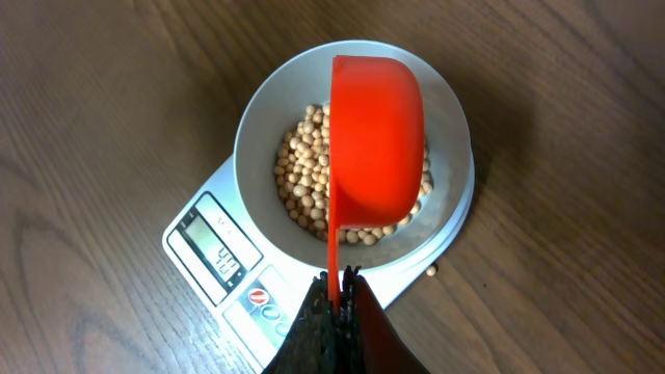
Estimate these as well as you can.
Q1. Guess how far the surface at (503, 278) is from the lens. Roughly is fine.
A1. Depth: 22 centimetres.

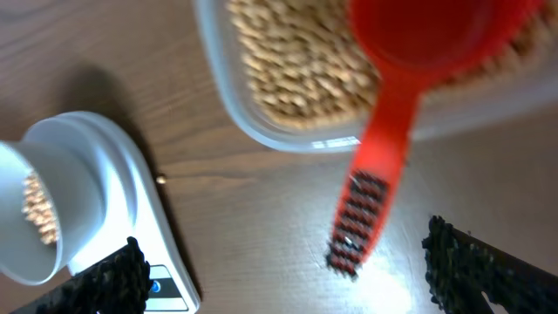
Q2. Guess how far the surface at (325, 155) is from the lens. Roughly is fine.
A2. Depth: 21 centimetres.

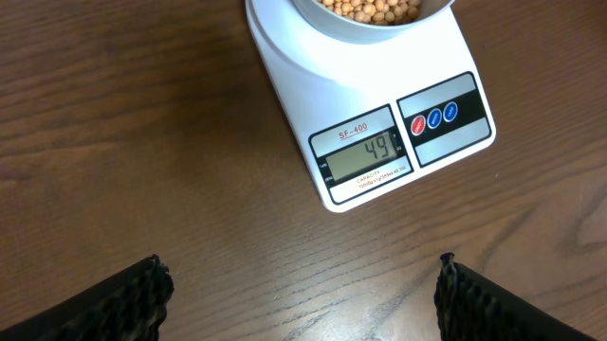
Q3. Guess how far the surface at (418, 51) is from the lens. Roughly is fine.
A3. Depth: 23 centimetres.

